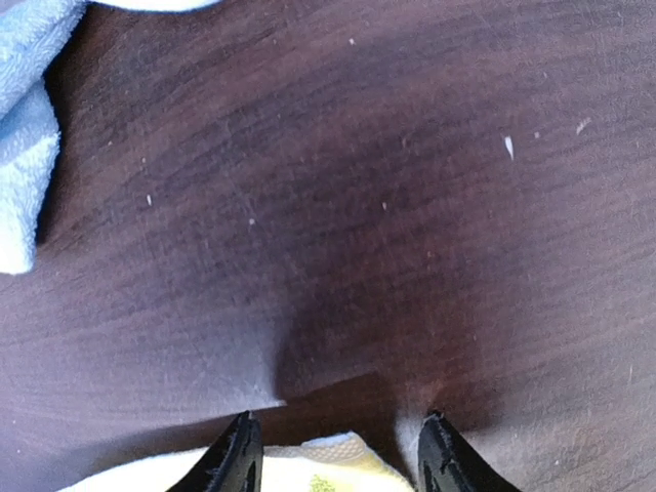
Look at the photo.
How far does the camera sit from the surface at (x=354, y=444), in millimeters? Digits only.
96
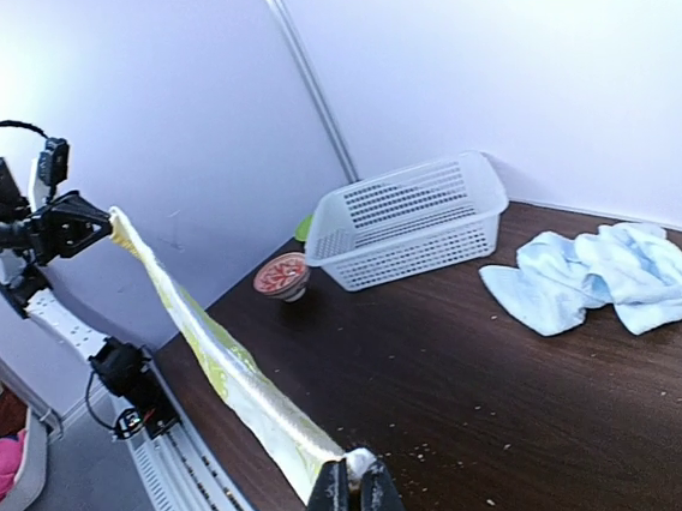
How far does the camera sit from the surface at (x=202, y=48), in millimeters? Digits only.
816
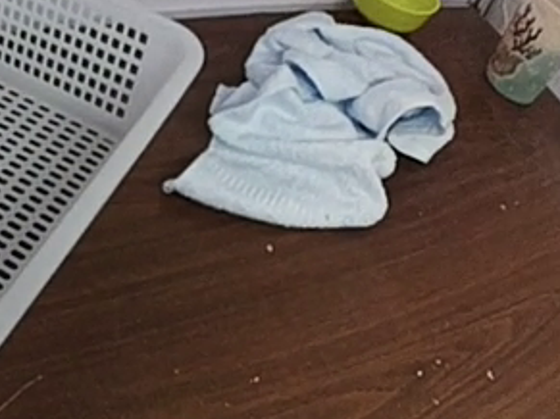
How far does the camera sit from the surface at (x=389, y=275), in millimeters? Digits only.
526
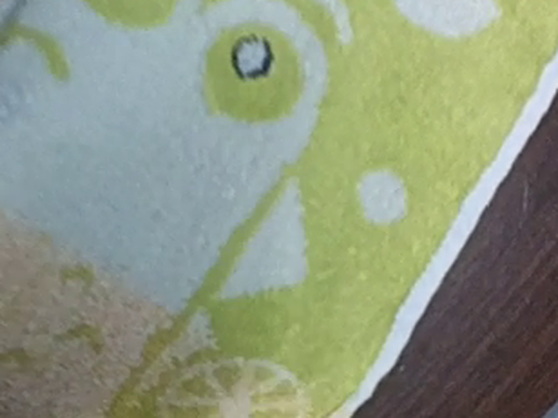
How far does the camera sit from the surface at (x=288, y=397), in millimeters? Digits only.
144
